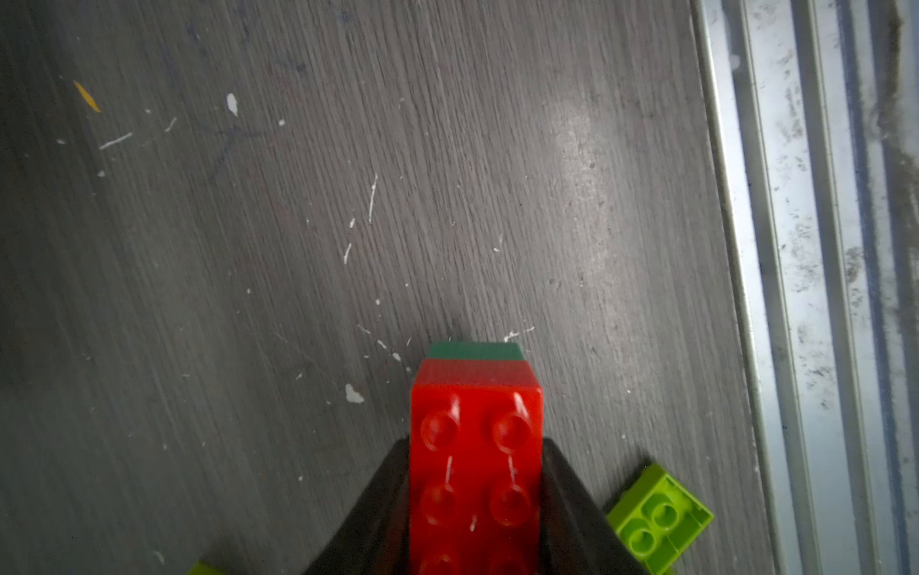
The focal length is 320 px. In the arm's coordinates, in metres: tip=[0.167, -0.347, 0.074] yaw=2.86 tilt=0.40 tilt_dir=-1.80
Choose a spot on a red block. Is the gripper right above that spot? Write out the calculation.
Red block: at (475, 448)
Going straight down, the gripper lands at: (468, 458)
Offset right in the image ≈ 0.002 m
Offset up in the image ≈ 0.017 m
Image right, in the arm's axes = (cos(yaw), sin(yaw)) = (cos(2.86), sin(2.86)) = (-0.961, 0.278)
Image up, in the arm's axes = (-sin(yaw), cos(yaw)) = (-0.278, -0.961)
Move = offset right * image right + offset up * image up = 0.002 * (-0.961, 0.278) + 0.017 * (-0.278, -0.961) = (-0.007, -0.016) m
Target = tip + move = (0.167, -0.347) + (-0.007, -0.016) = (0.160, -0.363) m
Length of the move = sqrt((-0.007)^2 + (-0.016)^2) = 0.017 m
Lined up (within 0.02 m)? 0.017 < 0.02, so yes
